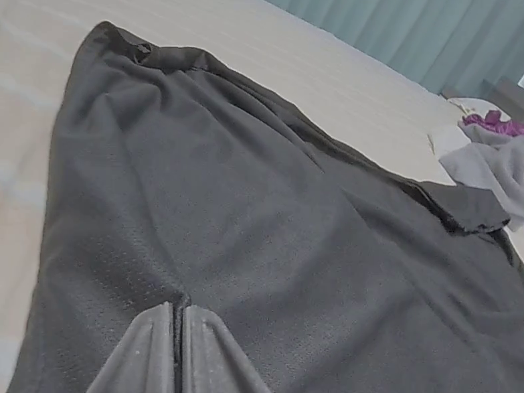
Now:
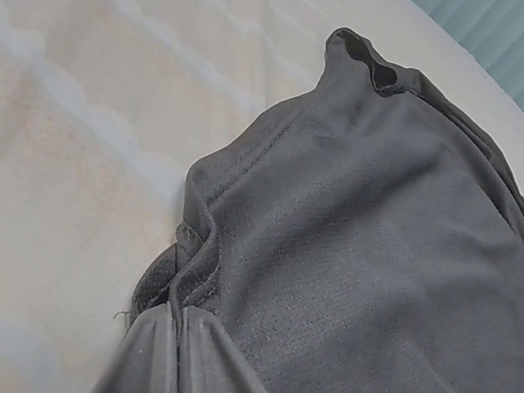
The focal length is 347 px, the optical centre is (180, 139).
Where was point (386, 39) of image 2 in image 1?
[178, 30]
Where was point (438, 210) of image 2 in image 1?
[142, 173]
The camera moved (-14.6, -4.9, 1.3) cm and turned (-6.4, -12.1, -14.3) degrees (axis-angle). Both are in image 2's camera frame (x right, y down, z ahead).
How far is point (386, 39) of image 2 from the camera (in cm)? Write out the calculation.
In image 1: (178, 30)
Lens distortion: too large to triangulate
Depth: about 42.5 cm
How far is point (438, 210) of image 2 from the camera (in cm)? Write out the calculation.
In image 1: (142, 173)
Lens distortion: too large to triangulate
Depth: about 18.8 cm
